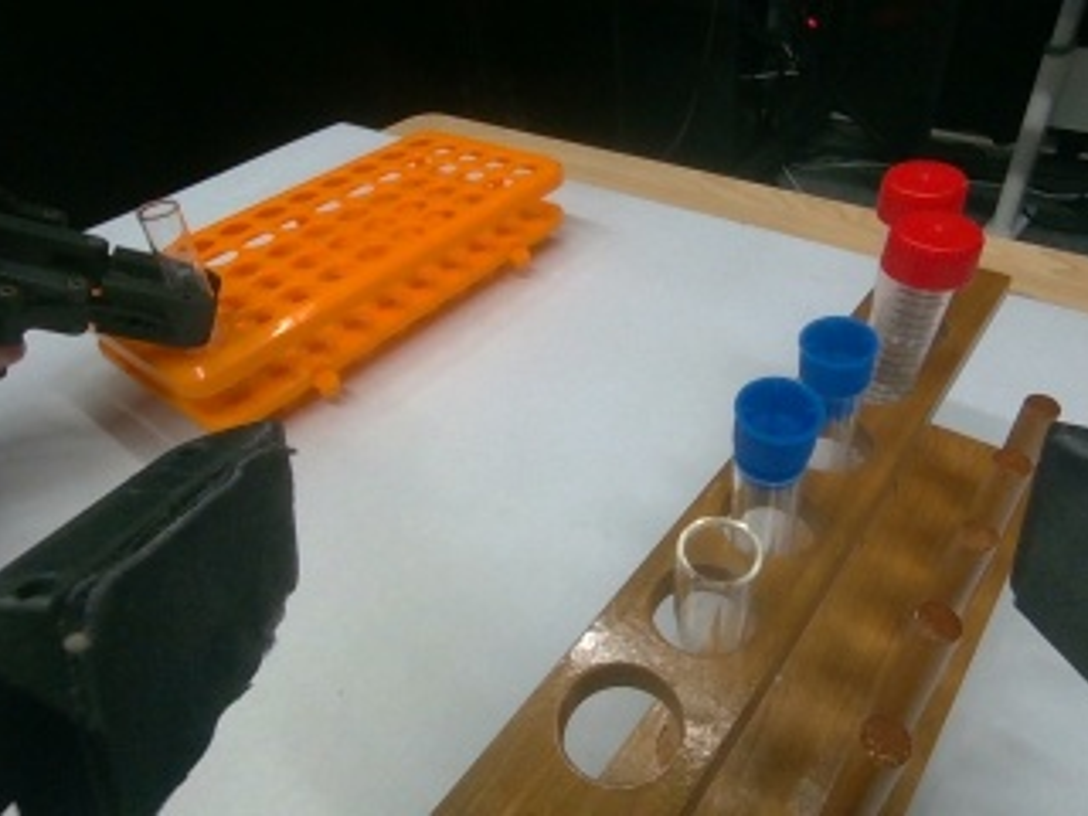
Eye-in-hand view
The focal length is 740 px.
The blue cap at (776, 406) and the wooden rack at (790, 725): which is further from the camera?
the wooden rack
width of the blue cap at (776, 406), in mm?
15 mm
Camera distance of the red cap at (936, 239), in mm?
167 mm
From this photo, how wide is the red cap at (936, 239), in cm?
2.0 cm
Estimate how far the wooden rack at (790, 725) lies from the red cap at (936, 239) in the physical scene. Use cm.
13.3 cm
